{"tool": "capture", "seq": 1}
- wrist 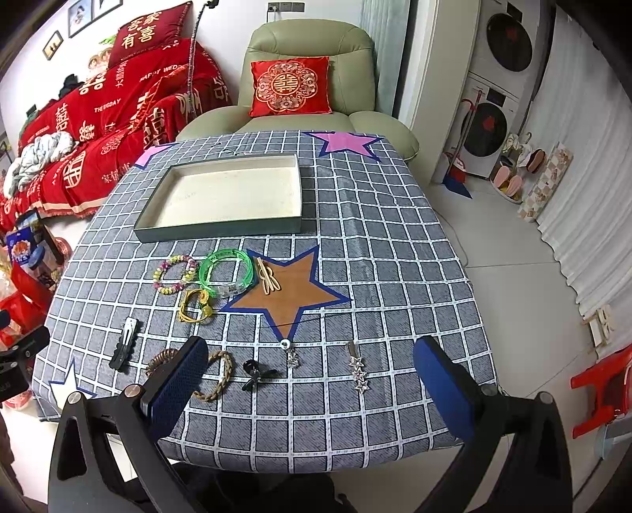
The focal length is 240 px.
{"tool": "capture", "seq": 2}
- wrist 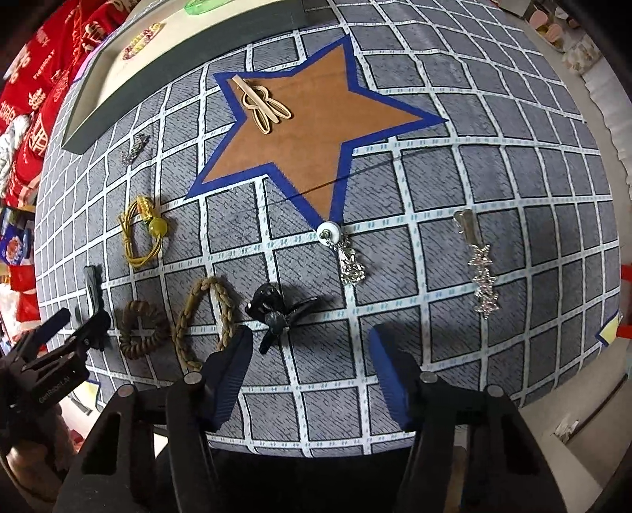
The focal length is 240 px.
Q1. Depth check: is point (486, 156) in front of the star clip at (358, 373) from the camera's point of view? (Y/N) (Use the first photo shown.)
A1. N

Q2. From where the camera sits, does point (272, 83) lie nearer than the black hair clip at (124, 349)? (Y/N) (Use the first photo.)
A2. N

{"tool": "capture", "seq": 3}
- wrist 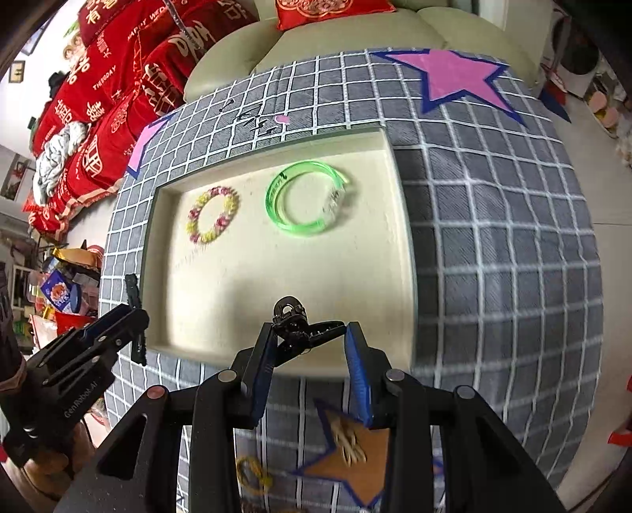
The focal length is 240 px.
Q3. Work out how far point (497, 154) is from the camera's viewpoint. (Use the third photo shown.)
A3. 18.4 cm

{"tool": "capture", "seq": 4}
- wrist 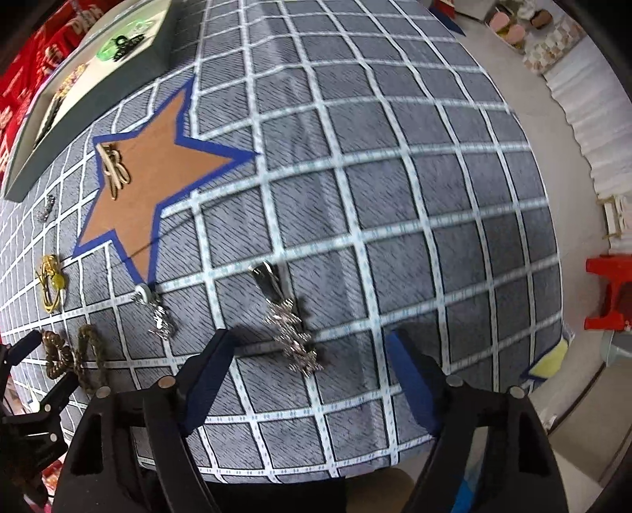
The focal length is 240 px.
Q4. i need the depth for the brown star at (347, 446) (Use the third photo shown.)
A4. 18.0 cm

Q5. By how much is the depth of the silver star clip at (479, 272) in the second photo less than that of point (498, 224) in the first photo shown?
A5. 123.3 cm

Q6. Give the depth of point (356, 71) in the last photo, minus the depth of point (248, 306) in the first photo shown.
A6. -18.6 cm

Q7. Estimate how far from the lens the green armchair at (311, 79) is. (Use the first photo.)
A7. 94.3 cm

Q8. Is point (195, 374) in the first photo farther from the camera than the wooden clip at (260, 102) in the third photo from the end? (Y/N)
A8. N

